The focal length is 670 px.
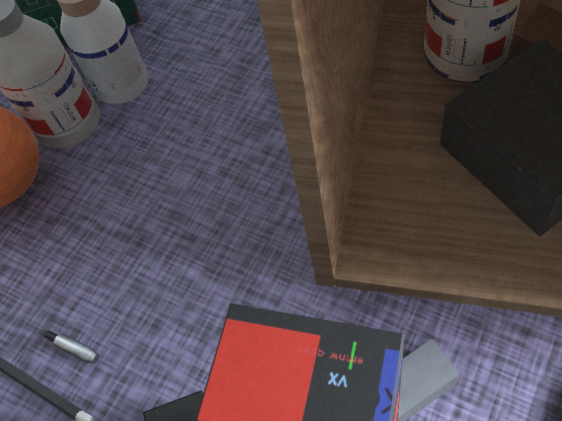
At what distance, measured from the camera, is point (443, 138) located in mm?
480

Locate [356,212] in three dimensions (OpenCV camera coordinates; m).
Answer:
(0.054, 0.001, 0.472)

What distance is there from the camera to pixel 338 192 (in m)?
0.424

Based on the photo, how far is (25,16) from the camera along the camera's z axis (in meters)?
0.478

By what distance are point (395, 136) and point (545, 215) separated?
12.9 centimetres

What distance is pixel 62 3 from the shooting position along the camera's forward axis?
0.488m

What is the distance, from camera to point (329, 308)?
45.3 centimetres

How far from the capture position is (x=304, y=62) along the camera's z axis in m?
0.273

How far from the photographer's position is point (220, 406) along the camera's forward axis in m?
0.235

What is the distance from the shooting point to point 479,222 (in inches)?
17.93

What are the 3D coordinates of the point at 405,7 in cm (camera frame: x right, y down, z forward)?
(10.7, -17.5, 56.6)

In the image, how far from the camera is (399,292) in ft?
1.468

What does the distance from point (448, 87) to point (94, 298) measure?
1.013 ft

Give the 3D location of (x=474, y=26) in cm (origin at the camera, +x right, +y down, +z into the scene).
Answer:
(13.6, -13.0, 46.2)
